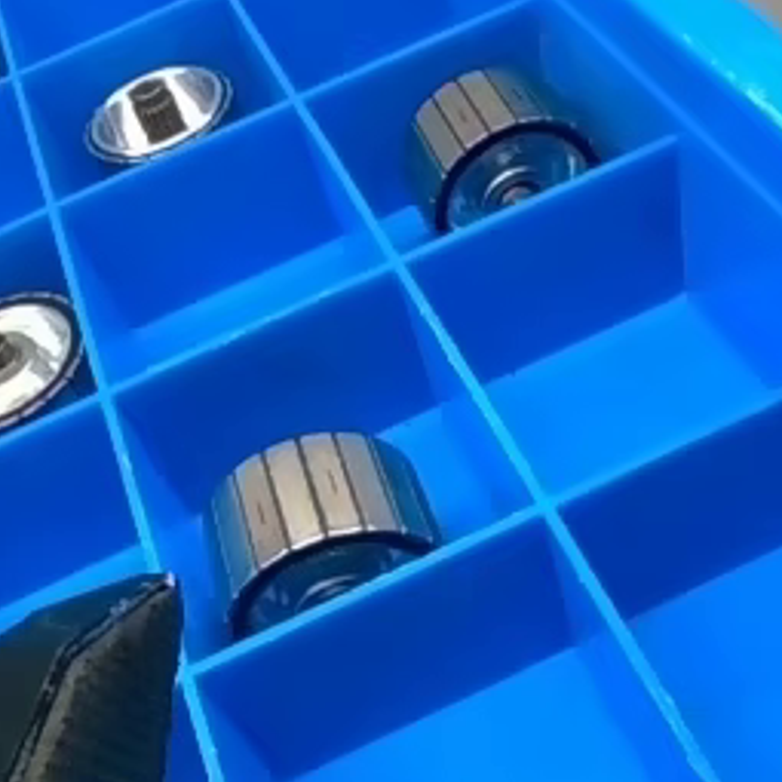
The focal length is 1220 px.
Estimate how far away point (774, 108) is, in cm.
17.3
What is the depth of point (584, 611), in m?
0.164
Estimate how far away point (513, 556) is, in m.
0.165
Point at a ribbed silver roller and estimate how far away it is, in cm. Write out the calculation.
Position in the image: (326, 510)
Edge pixels: (218, 561), (416, 470)
Size in pixels = √((416 - 218)² + (561 - 470)²) = 218 px
Physical size ≈ 3.4 cm
Distance = focal length · physical size / size in pixels = 1220 · 3.4 / 218 = 19.0 cm
